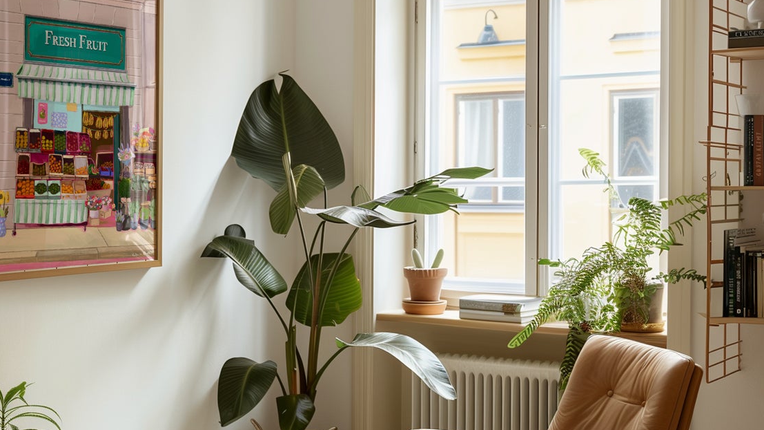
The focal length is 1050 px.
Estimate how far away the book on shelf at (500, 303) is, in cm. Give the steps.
Endpoints: (458, 301), (539, 306)
Real span ≈ 32.8 cm
Span in the image = √((539 - 458)² + (306 - 301)²) = 81 px
Distance from the camera = focal length × real span / span in the image = 1050 × 32.8 / 81 = 425.2 cm
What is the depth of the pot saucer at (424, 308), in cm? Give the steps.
Endpoints: (402, 306), (446, 307)
Real span ≈ 19.2 cm
Span in the image = √((446 - 402)² + (307 - 306)²) = 44 px
Distance from the camera = focal length × real span / span in the image = 1050 × 19.2 / 44 = 458.2 cm
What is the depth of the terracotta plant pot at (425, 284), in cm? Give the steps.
Endpoints: (403, 272), (447, 272)
Real span ≈ 19.0 cm
Span in the image = 447 - 403 = 44 px
Distance from the camera = focal length × real span / span in the image = 1050 × 19.0 / 44 = 453.4 cm
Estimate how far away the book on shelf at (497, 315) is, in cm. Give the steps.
Endpoints: (459, 316), (532, 317)
Real span ≈ 29.6 cm
Span in the image = √((532 - 459)² + (317 - 316)²) = 73 px
Distance from the camera = focal length × real span / span in the image = 1050 × 29.6 / 73 = 425.8 cm
